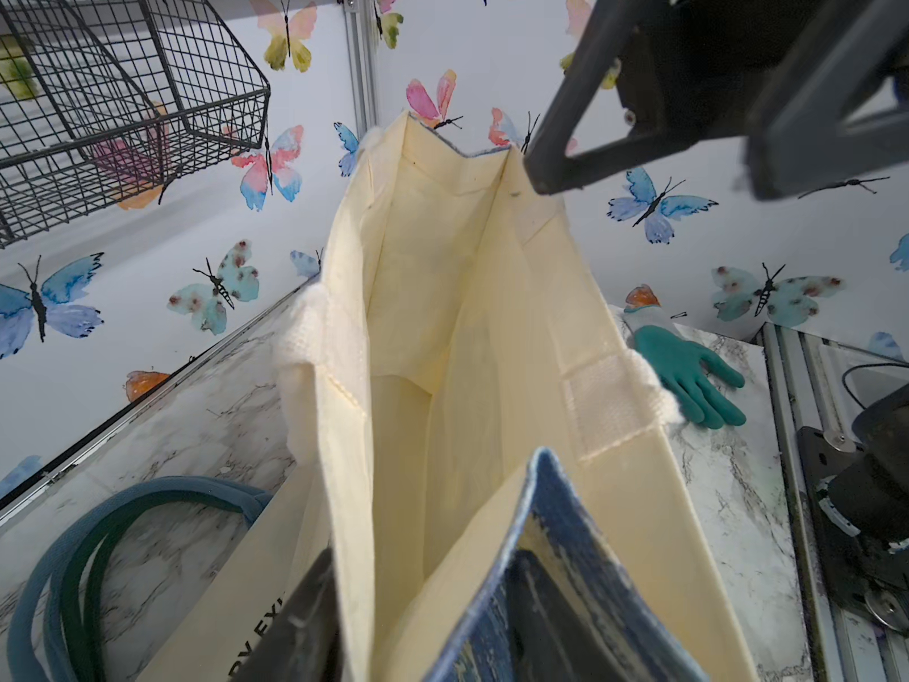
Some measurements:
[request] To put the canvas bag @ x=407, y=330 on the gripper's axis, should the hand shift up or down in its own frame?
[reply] Down.
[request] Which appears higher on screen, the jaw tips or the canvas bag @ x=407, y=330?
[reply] The canvas bag @ x=407, y=330.
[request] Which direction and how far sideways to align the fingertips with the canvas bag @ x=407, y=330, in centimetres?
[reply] Left: 1.2 centimetres.
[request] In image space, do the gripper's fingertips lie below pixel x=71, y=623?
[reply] No.
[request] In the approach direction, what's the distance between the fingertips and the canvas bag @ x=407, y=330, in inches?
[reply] 9.4 inches.
